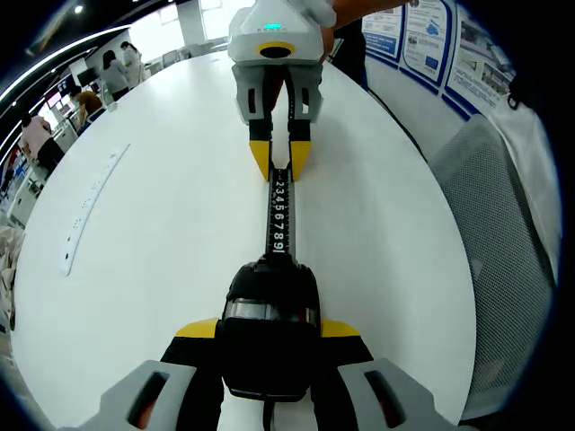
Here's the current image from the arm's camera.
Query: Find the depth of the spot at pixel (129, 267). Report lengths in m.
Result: around 0.163 meters
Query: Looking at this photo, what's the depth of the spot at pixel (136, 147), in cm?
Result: around 27.9 centimeters
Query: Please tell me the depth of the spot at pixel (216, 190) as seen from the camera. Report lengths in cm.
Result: around 20.9 centimeters
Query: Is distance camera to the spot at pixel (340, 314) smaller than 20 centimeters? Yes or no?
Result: yes
